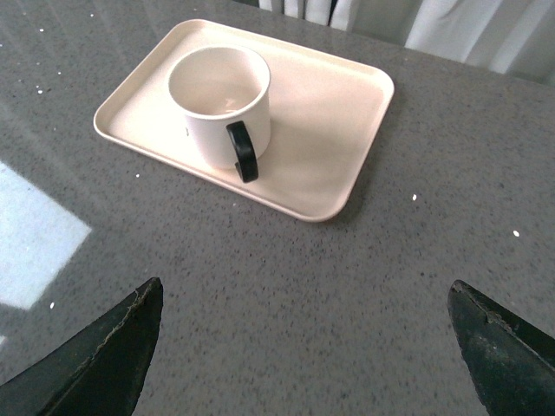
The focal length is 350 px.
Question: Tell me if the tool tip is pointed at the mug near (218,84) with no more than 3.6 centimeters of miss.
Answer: No.

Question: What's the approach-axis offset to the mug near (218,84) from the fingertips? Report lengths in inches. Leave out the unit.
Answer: 12.1

